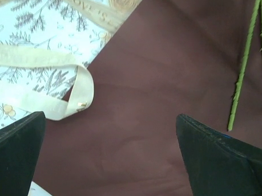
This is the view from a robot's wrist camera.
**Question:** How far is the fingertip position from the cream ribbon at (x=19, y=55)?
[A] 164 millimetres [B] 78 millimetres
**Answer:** [A] 164 millimetres

